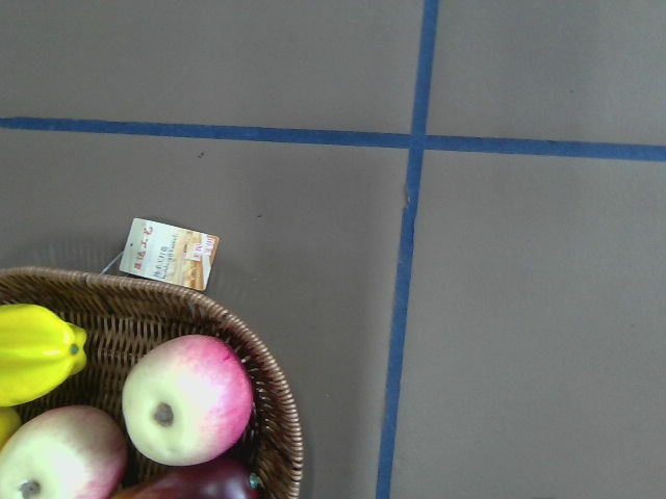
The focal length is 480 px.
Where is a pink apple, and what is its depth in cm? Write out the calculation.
Pixel: (188, 389)
Edges: (158, 346), (214, 457)
Size in the image = √((214 − 158)² + (457 − 346)²) = 124 px
Real size ≈ 7.6 cm
Distance from the camera = focal length × real size ÷ size in the image = 480 × 7.6 ÷ 124 = 29.4 cm
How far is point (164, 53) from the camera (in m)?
0.36
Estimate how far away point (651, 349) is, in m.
0.31
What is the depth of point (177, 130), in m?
0.36
